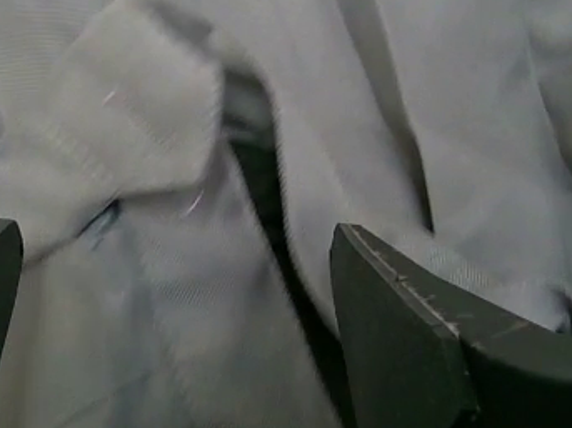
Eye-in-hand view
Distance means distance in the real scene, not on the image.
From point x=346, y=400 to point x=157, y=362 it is 0.058 metres.
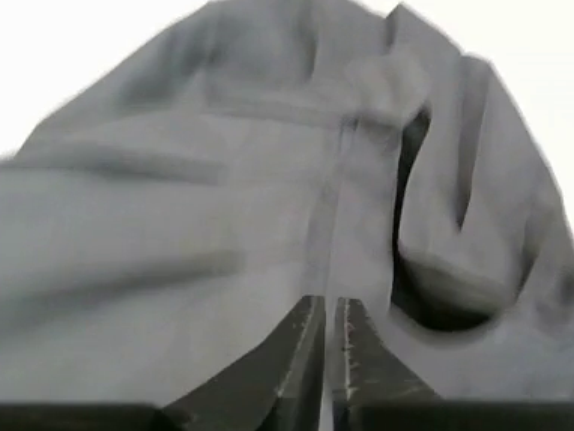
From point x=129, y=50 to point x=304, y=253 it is 0.147 metres.
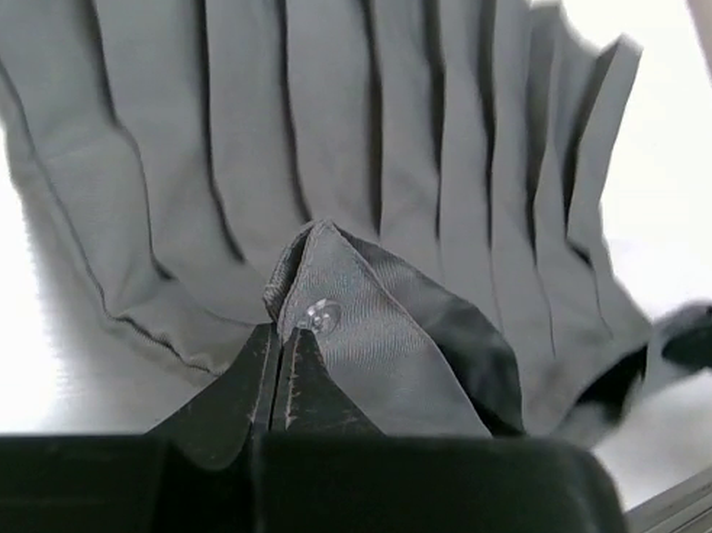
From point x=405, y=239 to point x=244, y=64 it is 0.136 metres.
